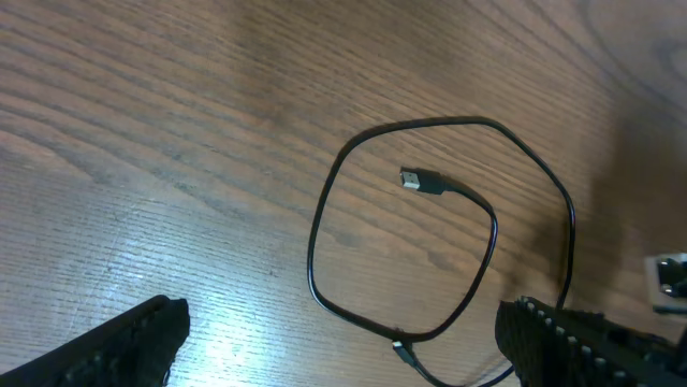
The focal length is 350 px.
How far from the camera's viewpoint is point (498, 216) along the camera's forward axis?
29.8cm

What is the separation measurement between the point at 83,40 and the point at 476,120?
26.6 centimetres

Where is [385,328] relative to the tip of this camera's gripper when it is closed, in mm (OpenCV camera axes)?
(34, 77, 193)

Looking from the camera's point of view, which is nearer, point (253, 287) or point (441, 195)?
point (253, 287)

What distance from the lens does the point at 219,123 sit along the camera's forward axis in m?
0.22

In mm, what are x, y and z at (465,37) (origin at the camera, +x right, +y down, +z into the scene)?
(89, -117, 260)

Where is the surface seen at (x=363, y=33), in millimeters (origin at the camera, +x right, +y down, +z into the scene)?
(12, -110, 239)

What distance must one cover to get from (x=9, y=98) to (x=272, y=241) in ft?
0.56

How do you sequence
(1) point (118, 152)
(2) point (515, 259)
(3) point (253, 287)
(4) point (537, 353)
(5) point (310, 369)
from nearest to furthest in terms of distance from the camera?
(4) point (537, 353) < (1) point (118, 152) < (3) point (253, 287) < (5) point (310, 369) < (2) point (515, 259)

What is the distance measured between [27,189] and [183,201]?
85 millimetres

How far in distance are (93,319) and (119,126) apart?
127 mm

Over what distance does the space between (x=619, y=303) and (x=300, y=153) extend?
0.37 metres

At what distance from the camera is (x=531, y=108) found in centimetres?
28.7

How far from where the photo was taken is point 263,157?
0.24 metres

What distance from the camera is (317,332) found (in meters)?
0.27

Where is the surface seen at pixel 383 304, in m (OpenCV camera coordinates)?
(0.031, 0.090, 0.283)

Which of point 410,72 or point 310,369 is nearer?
point 410,72

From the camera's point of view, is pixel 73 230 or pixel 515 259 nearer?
pixel 73 230

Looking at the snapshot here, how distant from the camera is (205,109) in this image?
220mm

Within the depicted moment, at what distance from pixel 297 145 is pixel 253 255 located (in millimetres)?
83

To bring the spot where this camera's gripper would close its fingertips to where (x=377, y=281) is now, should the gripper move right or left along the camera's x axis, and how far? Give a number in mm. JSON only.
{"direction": "right", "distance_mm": 26}

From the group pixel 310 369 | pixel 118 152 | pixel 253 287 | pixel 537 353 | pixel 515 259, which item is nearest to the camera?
pixel 537 353

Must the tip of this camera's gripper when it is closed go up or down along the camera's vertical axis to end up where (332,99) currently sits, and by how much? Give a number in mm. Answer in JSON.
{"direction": "up", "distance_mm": 99}

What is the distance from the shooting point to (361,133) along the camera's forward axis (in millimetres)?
251

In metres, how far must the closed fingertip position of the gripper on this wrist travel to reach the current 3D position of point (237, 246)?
0.17

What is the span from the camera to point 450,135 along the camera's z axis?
0.27 meters

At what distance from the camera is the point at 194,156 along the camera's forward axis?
224 mm
